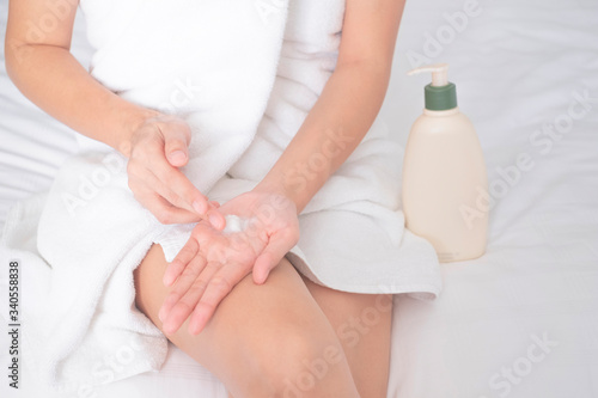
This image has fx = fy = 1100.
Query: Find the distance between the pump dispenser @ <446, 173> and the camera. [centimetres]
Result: 114.6 centimetres
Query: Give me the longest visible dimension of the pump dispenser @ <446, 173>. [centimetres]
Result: 20.4 centimetres
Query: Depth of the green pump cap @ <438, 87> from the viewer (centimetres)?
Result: 113.3 centimetres
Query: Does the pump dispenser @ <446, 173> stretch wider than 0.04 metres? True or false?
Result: true
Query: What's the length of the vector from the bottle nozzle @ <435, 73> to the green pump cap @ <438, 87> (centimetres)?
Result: 1.5 centimetres
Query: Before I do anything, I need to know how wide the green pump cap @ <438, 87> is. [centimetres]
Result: 3.2 centimetres
